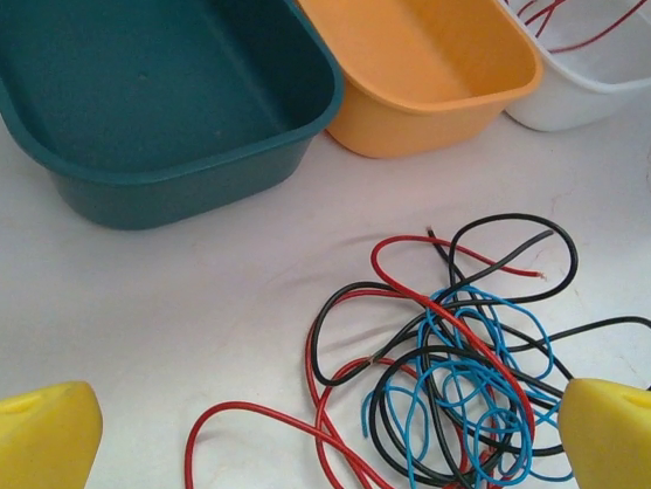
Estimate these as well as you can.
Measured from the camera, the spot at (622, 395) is 8 centimetres away.
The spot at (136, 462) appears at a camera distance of 19 centimetres.
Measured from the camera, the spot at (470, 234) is 31 centimetres away.
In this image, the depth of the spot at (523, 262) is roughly 31 centimetres.
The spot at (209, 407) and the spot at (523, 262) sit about 22 centimetres from each other.
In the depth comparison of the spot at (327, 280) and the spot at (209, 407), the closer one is the spot at (209, 407).
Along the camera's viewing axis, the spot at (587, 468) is 9 centimetres out.
